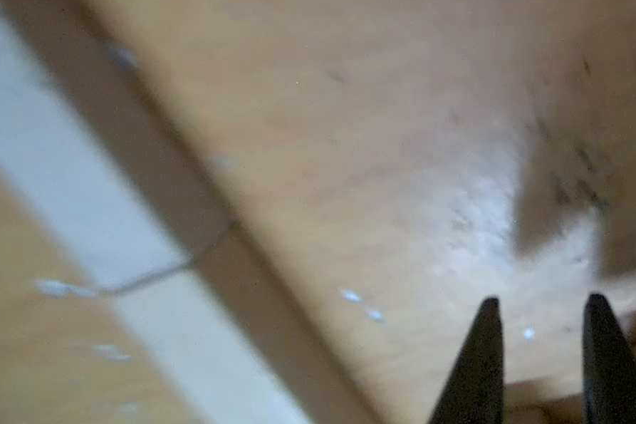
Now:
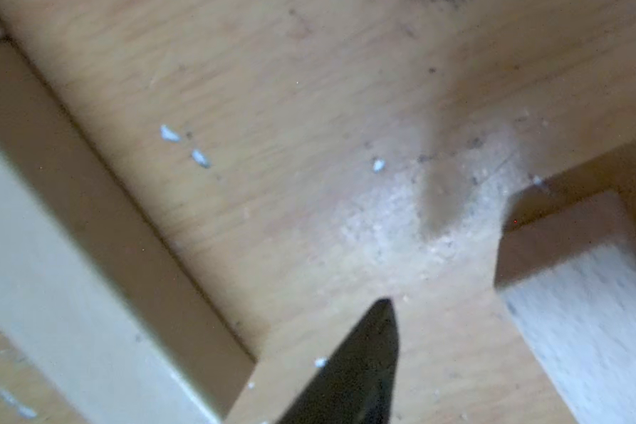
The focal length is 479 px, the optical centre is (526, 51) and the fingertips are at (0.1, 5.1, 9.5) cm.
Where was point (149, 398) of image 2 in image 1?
out of view
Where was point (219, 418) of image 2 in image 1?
out of view
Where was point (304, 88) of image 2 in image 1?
[464, 268]
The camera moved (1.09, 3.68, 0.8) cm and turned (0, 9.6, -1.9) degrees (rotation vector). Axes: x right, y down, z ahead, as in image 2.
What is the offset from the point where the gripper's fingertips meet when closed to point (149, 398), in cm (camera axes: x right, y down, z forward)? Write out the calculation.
Same point in image 1: out of view, so can't triangulate
Depth: about 10.3 cm
Right of the camera: about -8.2 cm
Down from the camera: about 7.0 cm
Offset = (right, down, depth) - fingertips = (-8.2, 7.0, 10.3) - (0.1, 5.1, 9.5) = (-8.3, 1.9, 0.8) cm
Would the fingertips close on that exact spot? no
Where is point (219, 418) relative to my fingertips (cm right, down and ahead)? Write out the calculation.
Same point in image 1: out of view, so can't triangulate
Depth: about 10.6 cm
Right of the camera: about -6.8 cm
Down from the camera: about 7.6 cm
Offset = (right, down, depth) - fingertips = (-6.8, 7.6, 10.6) - (0.1, 5.1, 9.5) = (-6.9, 2.5, 1.1) cm
Would the fingertips close on that exact spot? no
